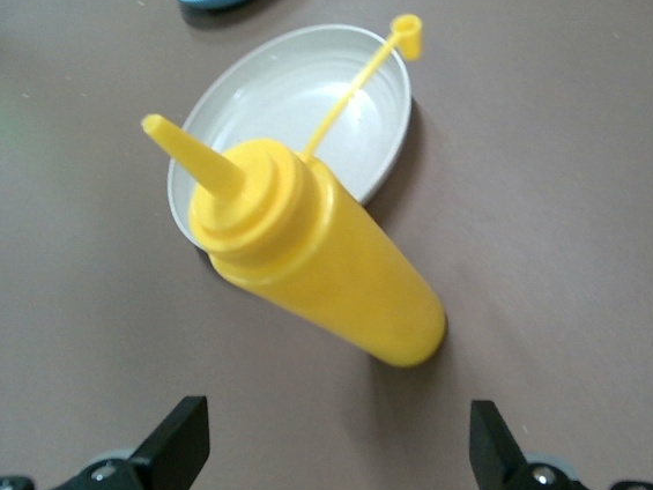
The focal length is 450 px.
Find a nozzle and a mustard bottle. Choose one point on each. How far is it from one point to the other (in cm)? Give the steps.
Nozzle: at (212, 170), depth ~ 11.6 cm
Mustard bottle: at (281, 230), depth ~ 11.9 cm
Difference in the image plane ~ 2.3 cm
Depth difference = 11.9 - 11.6 = 0.3 cm
Total distance = sqrt(difference in the image plane**2 + depth difference**2) = sqrt(2.3**2 + 0.3**2) = 2.3 cm
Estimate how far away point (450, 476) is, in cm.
21.1
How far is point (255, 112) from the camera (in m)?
0.367
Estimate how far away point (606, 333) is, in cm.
21.2
